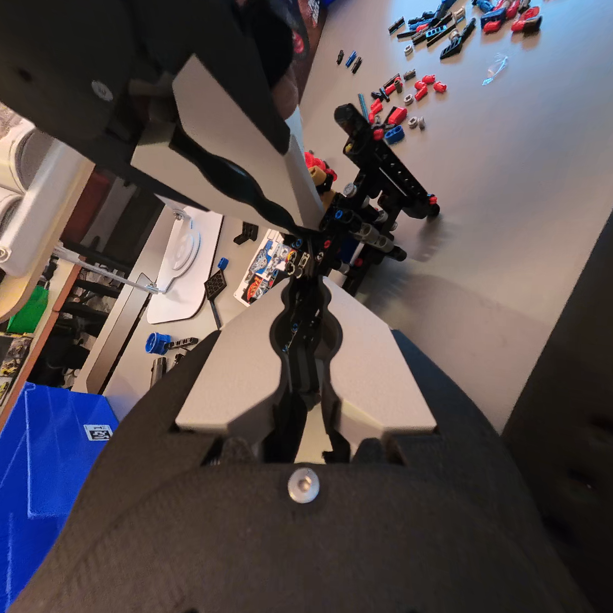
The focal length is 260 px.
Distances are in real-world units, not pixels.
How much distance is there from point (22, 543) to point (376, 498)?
0.583m

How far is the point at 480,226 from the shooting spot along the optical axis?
0.165 m

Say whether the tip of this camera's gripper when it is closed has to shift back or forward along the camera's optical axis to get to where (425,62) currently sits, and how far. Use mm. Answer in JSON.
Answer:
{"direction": "forward", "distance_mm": 84}

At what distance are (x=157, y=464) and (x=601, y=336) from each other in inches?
6.39

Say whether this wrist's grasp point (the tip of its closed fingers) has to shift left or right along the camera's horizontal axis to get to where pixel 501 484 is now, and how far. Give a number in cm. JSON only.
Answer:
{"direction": "right", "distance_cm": 4.0}

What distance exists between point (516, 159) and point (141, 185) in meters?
0.221

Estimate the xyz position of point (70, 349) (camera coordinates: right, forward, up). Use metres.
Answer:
(-1.427, 1.557, -0.260)

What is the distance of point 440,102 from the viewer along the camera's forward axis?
212mm

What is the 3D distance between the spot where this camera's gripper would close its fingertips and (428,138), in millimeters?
166

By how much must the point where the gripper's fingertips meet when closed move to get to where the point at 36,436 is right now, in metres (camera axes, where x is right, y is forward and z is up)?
(-0.294, 0.128, -0.157)

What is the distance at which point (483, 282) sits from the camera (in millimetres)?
154

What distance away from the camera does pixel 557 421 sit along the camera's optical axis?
10.6cm

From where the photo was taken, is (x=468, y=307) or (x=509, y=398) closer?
(x=509, y=398)

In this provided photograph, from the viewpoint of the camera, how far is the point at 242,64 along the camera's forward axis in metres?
0.079

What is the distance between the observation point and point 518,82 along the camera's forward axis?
17.7 cm

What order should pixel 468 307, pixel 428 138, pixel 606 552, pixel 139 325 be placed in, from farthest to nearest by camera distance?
pixel 139 325 → pixel 428 138 → pixel 468 307 → pixel 606 552

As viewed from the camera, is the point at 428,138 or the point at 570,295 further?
the point at 428,138

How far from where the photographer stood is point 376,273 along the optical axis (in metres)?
0.199

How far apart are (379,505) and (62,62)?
14.5 centimetres

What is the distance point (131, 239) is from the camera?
1.269 m

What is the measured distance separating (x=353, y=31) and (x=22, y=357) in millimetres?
1997

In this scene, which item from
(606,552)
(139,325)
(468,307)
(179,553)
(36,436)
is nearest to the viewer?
(179,553)

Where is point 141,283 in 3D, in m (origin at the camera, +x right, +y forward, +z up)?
(-0.328, 0.513, 0.047)

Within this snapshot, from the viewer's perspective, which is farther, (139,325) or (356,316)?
(139,325)

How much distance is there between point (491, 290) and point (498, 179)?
3.01 inches

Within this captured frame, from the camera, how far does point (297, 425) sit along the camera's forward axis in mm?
129

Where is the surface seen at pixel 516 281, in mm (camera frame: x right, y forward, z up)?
(118, 144, 14)
